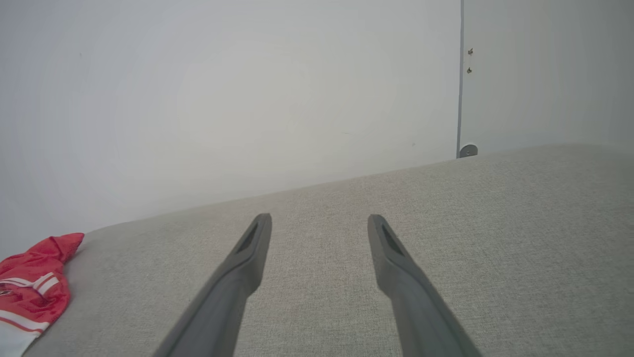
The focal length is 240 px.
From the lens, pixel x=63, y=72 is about 512 mm away.
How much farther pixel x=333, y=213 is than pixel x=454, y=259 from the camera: 100 mm.
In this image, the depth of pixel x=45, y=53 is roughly 489 mm.
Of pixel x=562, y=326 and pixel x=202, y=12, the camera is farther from pixel x=202, y=12.
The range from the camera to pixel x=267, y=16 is 458 mm.
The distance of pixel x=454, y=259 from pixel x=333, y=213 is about 147 mm.
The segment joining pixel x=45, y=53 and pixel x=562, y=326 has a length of 888 mm.
